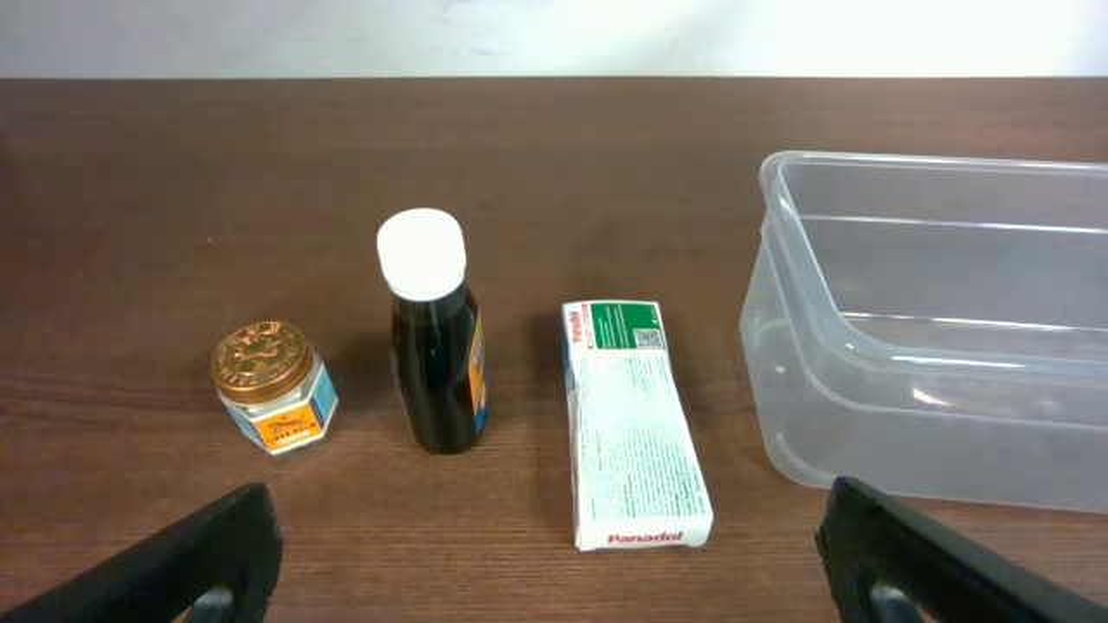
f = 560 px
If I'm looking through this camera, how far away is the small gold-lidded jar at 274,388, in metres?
Roughly 0.229 metres from the viewpoint.
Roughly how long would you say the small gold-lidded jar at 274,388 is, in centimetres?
Around 5.8 centimetres long.
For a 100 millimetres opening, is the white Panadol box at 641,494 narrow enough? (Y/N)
Y
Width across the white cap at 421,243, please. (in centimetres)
About 2.9 centimetres, judging by the image.
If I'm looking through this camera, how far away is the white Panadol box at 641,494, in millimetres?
I'd say 219 millimetres.
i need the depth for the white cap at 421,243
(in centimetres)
The camera is 19.6 centimetres from the white cap at 421,243.
